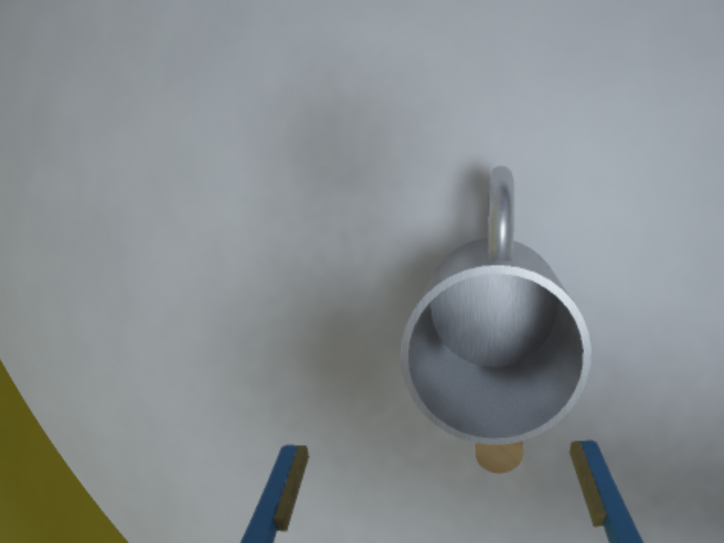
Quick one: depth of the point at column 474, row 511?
29.5 cm
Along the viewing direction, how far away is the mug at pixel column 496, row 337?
26.8 cm
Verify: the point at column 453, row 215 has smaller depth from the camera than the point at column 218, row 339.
yes
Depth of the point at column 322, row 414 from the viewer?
30.5 cm
